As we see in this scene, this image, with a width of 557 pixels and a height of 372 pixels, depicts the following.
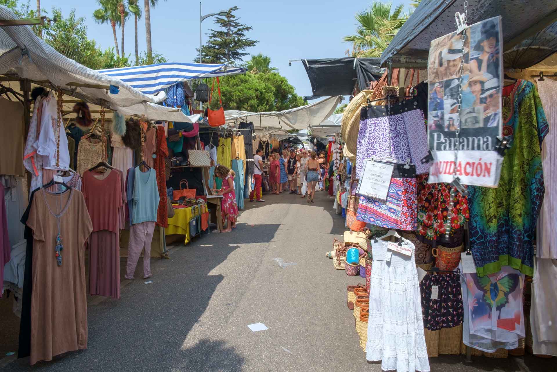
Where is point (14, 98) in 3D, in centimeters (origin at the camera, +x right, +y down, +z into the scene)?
(-377, -125, 539)

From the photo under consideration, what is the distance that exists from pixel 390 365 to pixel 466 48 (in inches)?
94.7

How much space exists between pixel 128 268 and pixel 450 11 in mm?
5312

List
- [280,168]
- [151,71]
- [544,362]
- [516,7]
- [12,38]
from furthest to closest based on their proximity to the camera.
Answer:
[280,168]
[151,71]
[544,362]
[12,38]
[516,7]

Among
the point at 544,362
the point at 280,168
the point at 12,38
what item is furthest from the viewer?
the point at 280,168

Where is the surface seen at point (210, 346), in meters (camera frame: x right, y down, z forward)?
(-0.67, 1.59, 3.72)

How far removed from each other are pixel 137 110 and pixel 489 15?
194 inches

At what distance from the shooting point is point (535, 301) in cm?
292

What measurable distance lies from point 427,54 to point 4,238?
13.3 ft

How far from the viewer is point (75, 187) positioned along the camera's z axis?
3959mm

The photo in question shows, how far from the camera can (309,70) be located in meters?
7.13

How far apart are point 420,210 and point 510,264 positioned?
77 centimetres

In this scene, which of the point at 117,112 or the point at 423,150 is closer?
the point at 423,150

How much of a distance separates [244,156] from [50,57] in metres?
9.83

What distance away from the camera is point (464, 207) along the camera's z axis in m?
3.05

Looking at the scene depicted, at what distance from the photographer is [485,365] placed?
3287mm

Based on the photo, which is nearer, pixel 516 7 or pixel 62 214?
pixel 516 7

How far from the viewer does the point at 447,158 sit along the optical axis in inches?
91.8

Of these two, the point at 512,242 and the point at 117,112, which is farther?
the point at 117,112

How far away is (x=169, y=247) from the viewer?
25.7ft

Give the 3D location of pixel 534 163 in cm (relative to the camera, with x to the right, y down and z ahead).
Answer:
(181, -16, 267)

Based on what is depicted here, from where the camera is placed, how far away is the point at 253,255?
23.6 feet

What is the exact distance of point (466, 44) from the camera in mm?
2191
